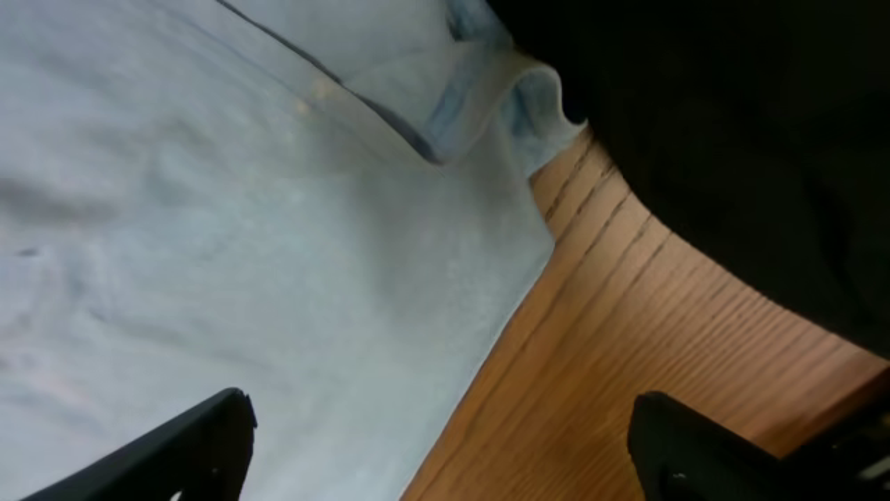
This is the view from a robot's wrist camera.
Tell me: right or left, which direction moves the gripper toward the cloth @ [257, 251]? left
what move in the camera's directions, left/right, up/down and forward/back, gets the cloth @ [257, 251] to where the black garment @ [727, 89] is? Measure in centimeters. right 14.4, up 4.5 and back 3.7
